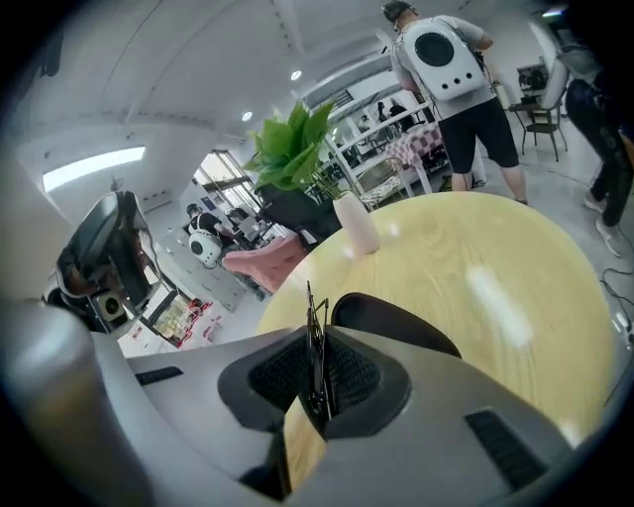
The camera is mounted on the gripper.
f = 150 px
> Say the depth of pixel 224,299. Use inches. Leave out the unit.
94.6
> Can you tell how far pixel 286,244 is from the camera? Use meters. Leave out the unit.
1.370
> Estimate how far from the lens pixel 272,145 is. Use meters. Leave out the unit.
0.179
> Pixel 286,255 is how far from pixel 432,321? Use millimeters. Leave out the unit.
1316
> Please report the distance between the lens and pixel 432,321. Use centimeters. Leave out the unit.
13.6
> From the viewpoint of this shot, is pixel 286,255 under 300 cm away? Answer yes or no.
Yes.
